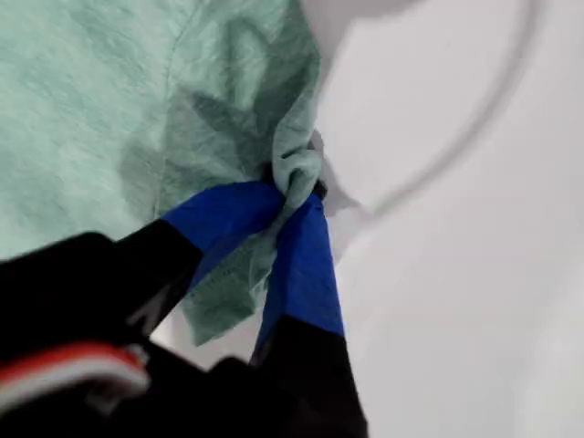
- am i right that pixel <443, 47> is further from camera than pixel <335, 161>
- No.
- Report the depth value at pixel <422, 29>. [centimeters] Roughly is fine.
- 14 cm.
- Pixel <526, 348> vs pixel <390, 63>: how much deeper into the scene is the first, in centimeters? Roughly is fine.
- 5 cm.
- How far away does pixel <426, 141> sit from the point where this was shot, in centimeters? Roughly is fine.
- 16 cm.
- Pixel <335, 161> and pixel <422, 29>: distance, in centimeters? Roughly is fine.
- 5 cm.
- Checking: how far is pixel <526, 348> from pixel <443, 47>, in centimeters? Roughly is fine.
- 13 cm.
- Give me the range from the camera to pixel <463, 225>. [centimeters] Roughly is fine.
- 17 cm.
